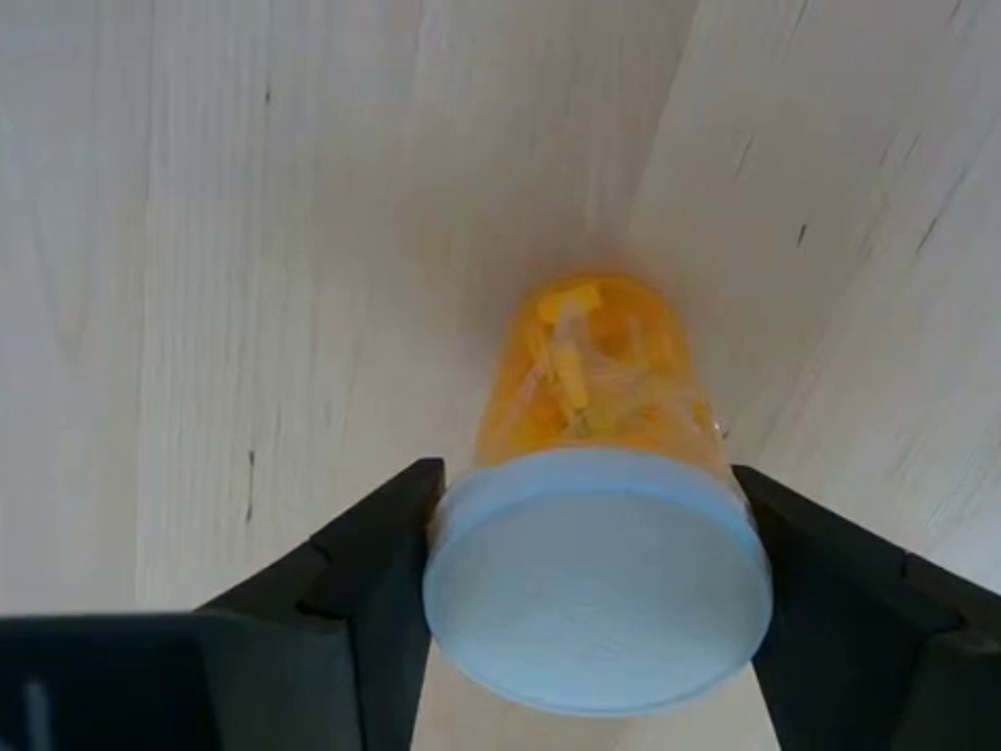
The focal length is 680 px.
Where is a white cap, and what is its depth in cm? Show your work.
Pixel: (597, 576)
Edge pixels: (424, 582), (768, 582)
Size in the image = 768 - 424 = 344 px
Actual size ≈ 4.1 cm
Depth = focal length · actual size / size in the image = 680 · 4.1 / 344 = 8.1 cm
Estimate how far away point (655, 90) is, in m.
0.121
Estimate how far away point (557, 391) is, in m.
0.096
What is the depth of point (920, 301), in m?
0.136
